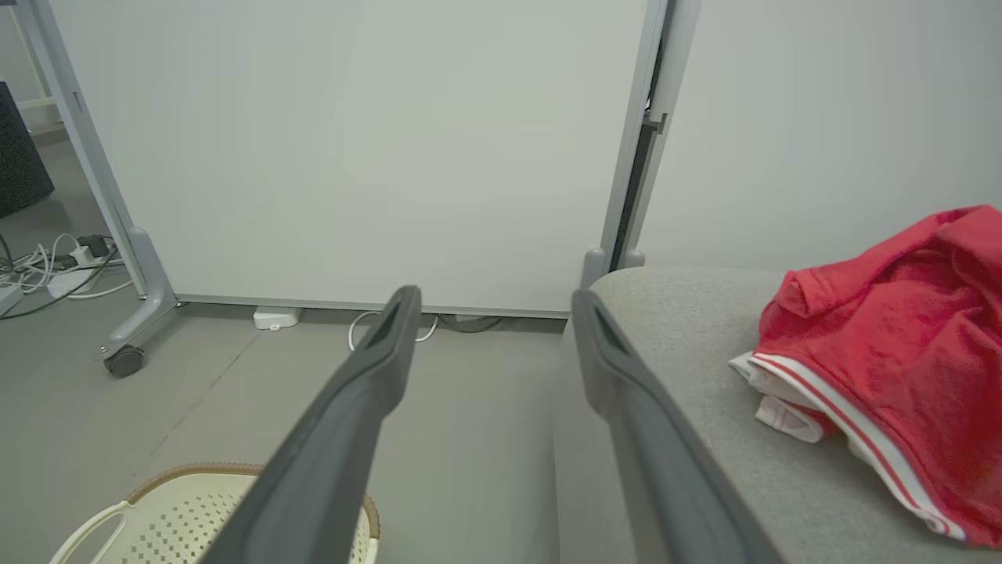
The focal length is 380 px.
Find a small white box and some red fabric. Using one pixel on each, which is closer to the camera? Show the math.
Small white box: at (272, 318), depth ≈ 87.0 cm
Red fabric: at (885, 318), depth ≈ 21.6 cm
Depths: 21.6 < 87.0
Closer: red fabric
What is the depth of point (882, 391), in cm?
20.0
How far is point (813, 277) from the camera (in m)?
0.26
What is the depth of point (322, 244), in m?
0.77
